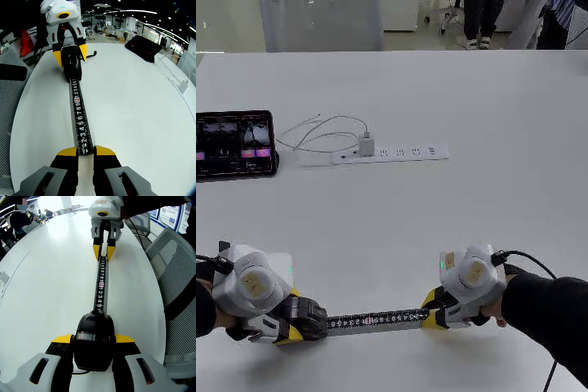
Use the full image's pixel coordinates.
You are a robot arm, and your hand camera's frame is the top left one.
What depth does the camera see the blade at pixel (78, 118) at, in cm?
14.8 centimeters.
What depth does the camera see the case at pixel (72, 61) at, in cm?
19.4 centimeters.
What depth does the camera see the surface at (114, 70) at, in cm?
27.2 centimeters.
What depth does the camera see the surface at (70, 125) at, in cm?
14.5 centimeters.
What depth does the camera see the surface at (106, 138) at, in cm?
13.6 centimeters.
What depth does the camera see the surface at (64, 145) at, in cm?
12.1 centimeters.
